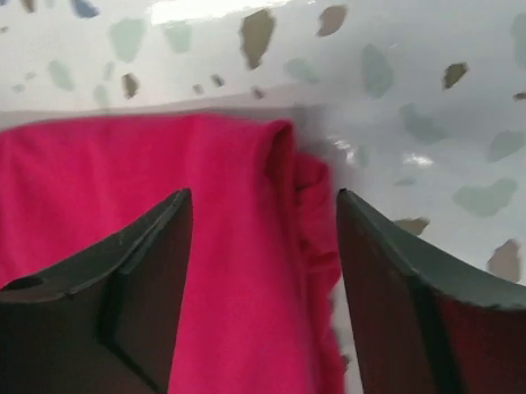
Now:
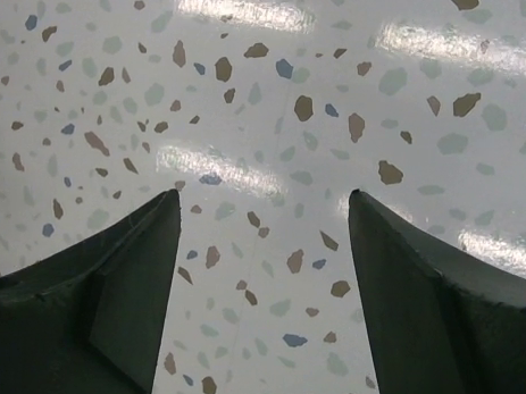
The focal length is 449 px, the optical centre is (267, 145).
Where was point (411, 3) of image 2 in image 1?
hidden
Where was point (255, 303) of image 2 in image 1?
out of view
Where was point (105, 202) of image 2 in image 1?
out of view
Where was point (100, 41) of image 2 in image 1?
out of view
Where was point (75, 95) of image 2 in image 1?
out of view
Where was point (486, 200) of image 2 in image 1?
out of view
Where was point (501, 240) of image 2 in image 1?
out of view
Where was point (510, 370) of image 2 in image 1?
on the gripper
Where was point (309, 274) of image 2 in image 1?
out of view
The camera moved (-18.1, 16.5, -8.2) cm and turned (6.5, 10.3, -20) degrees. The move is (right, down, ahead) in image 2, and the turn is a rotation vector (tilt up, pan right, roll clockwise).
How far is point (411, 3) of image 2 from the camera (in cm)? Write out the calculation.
Match in image 1: hidden, so can't triangulate
Estimated depth ≈ 30.0 cm
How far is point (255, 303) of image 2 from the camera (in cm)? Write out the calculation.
Match in image 1: out of view, so can't triangulate
Estimated depth ≈ 36.6 cm
